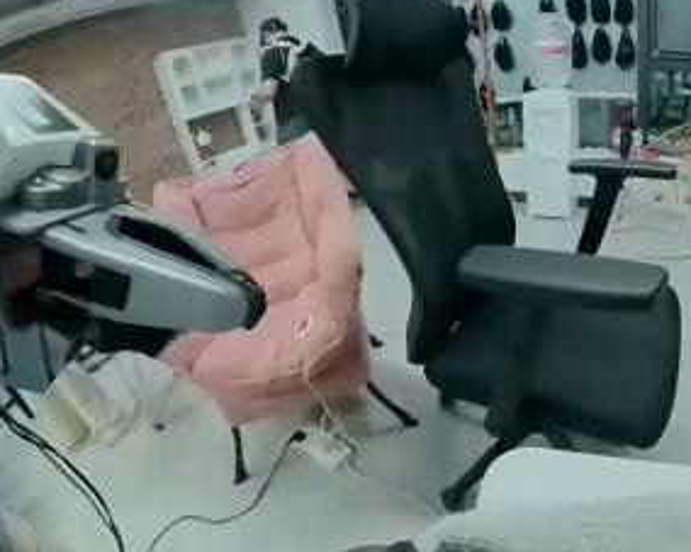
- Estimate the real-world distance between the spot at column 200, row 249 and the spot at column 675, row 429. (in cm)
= 125.9
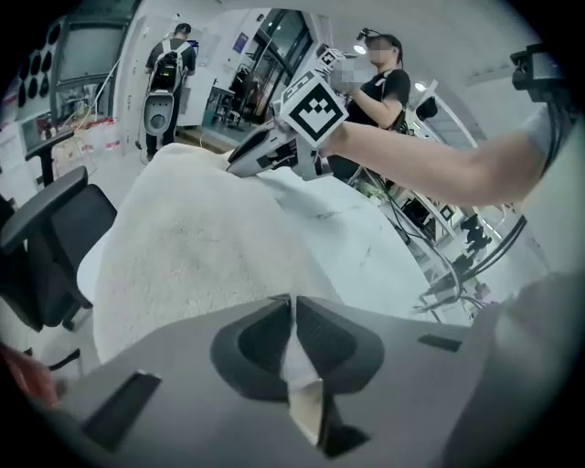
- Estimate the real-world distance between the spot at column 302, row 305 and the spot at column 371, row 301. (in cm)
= 14.7
